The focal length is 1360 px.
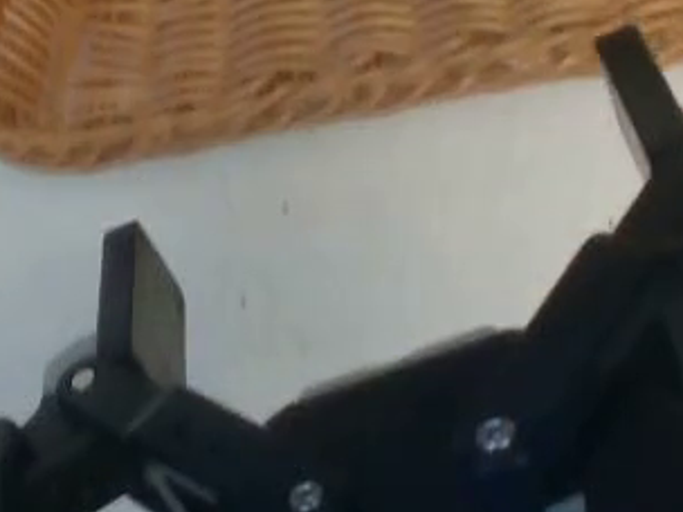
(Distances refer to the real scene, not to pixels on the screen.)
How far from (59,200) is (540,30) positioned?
17.7 centimetres

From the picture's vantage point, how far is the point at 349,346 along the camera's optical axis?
1.590 feet

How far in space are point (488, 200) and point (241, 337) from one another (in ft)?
0.330

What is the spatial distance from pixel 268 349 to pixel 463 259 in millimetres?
77

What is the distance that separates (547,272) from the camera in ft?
1.527

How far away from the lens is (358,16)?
0.384 metres

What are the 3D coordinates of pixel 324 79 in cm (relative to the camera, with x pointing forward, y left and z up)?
(37.4, 0.5, 4.7)

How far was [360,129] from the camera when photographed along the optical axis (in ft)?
1.450

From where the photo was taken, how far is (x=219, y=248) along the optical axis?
0.467 m

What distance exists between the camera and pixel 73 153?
15.13 inches

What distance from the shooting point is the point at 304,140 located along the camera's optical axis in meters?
0.445

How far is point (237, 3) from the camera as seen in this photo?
15.71 inches

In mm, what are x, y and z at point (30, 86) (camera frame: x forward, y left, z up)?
(390, 89, 49)

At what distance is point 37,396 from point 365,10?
0.208 metres

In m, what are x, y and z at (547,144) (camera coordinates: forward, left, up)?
(0.442, -0.064, 0.035)

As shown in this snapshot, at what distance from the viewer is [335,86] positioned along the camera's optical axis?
37.4 centimetres
